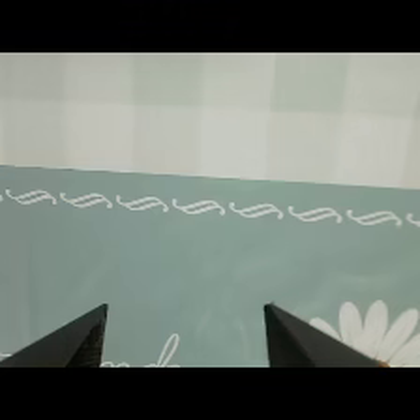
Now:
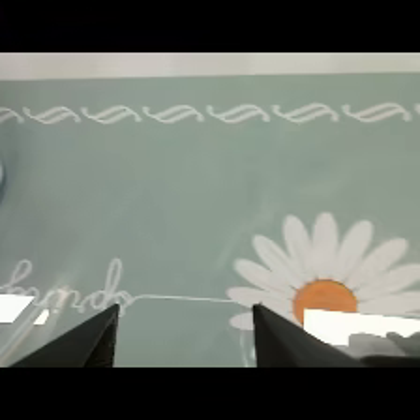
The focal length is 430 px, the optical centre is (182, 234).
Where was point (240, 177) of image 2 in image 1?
[304, 264]
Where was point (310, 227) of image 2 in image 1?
[363, 312]
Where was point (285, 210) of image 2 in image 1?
[342, 295]
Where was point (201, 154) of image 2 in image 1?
[270, 242]
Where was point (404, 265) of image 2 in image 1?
out of view
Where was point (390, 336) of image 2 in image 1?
out of view
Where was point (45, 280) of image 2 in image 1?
hidden
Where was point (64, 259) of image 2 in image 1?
[121, 332]
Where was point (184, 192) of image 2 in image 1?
[250, 274]
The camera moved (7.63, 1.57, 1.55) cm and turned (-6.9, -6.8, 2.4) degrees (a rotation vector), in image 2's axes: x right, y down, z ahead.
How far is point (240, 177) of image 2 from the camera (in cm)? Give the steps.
Same point in image 1: (304, 264)
Lens distortion: small
With the camera's turn undone = (304, 264) rotated by (6.9, 6.8, -2.4) degrees = (361, 206)
Disparity in x = 361 - 240 = 121 px
Pixels from centre = 361 - 182 = 179 px
Depth = (focal length × move right - pixels from centre × move ahead) / disparity = (430 × 7.63 - 179 × 1.55) / 121 = (3280.9 - 277.45) / 121 = 3003.45 / 121 = 24.8 cm
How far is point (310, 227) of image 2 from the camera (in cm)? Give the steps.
Same point in image 1: (363, 312)
Lens distortion: small
With the camera's turn undone = (363, 312) rotated by (6.9, 6.8, -2.4) degrees = (426, 253)
Disparity in x = 426 - 310 = 116 px
Pixels from centre = 426 - 182 = 244 px
Depth = (focal length × move right - pixels from centre × move ahead) / disparity = (430 × 7.63 - 244 × 1.55) / 116 = (3280.9 - 378.2) / 116 = 2902.7 / 116 = 25.0 cm
